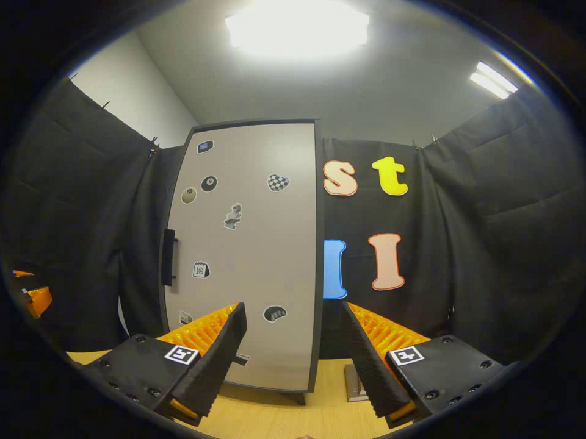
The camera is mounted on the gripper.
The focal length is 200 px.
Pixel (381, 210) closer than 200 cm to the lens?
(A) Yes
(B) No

A

